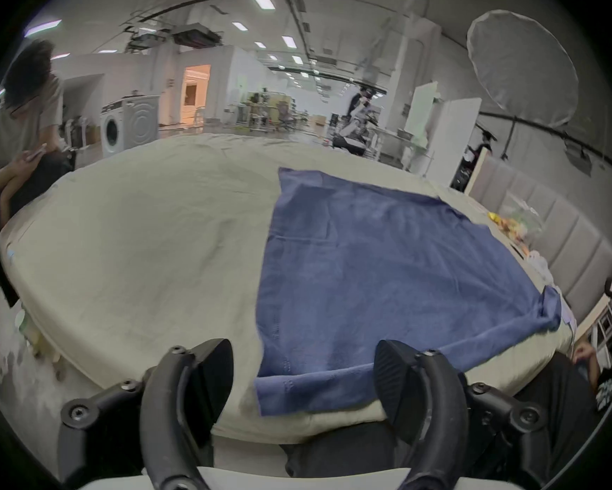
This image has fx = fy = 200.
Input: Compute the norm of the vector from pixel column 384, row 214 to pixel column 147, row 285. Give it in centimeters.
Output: 37.3cm
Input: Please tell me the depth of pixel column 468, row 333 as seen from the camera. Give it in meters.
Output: 0.164m
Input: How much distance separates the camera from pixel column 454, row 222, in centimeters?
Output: 44.4cm
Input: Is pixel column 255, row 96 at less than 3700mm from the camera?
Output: no
